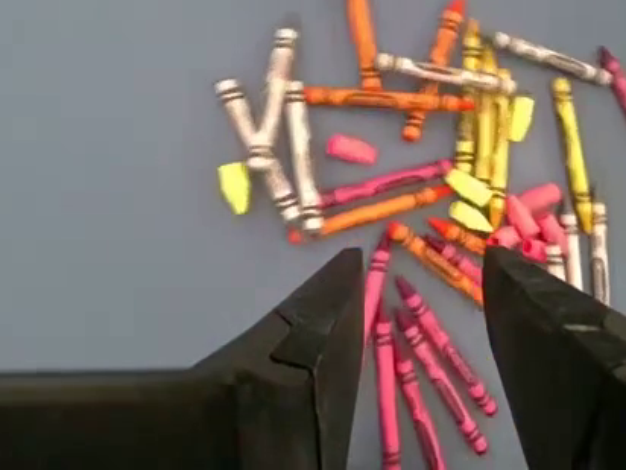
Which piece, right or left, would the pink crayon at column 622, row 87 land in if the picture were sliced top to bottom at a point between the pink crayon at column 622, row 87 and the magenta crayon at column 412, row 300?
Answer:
right
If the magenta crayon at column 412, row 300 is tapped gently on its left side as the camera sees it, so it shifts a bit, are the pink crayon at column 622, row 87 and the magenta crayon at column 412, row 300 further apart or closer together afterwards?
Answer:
closer together
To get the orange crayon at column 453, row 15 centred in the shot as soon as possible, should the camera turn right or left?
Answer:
right
